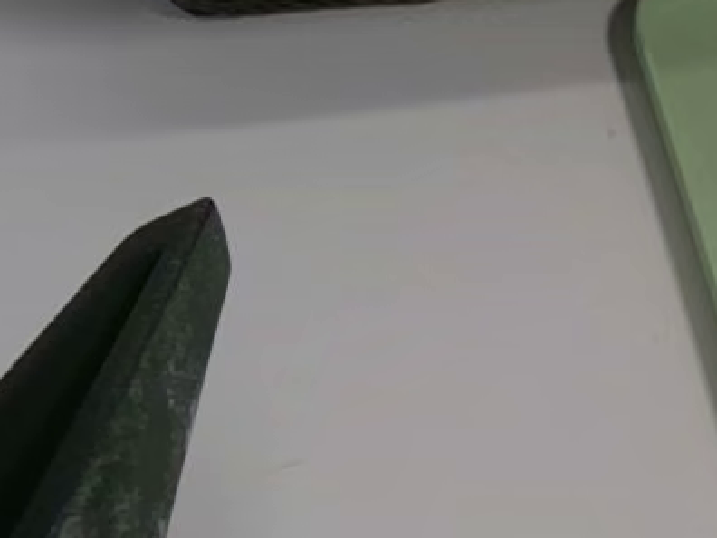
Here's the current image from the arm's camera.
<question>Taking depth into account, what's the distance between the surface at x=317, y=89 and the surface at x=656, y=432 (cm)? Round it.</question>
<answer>It comes to 17 cm.</answer>
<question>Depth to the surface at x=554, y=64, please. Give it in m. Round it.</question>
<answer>The surface at x=554, y=64 sits about 0.44 m away.</answer>
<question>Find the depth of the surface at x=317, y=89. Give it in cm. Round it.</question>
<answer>The camera is 43 cm from the surface at x=317, y=89.</answer>
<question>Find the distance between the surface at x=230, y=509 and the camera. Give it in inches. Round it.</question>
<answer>Looks like 14 in.</answer>
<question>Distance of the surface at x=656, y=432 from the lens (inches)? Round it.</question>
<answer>Roughly 14 in from the viewpoint.</answer>
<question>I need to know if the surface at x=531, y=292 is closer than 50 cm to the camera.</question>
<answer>yes</answer>
